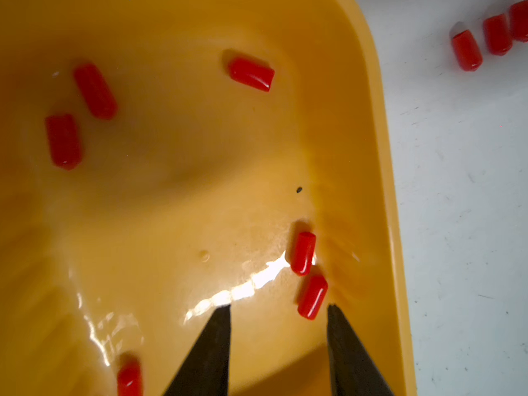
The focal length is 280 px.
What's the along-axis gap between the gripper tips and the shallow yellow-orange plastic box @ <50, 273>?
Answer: Roughly 38 mm.
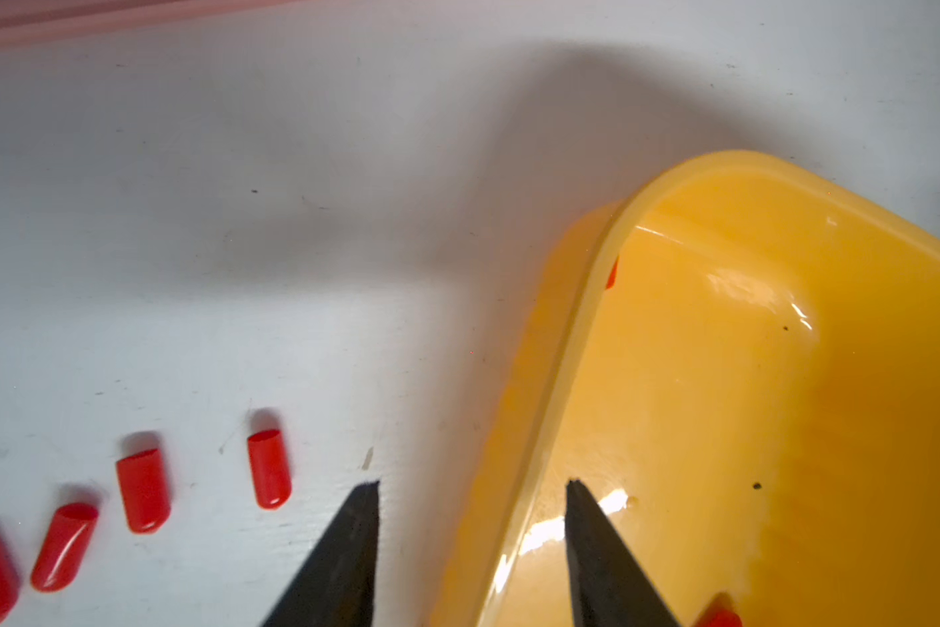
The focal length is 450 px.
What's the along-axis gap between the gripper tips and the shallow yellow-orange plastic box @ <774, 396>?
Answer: Roughly 89 mm.
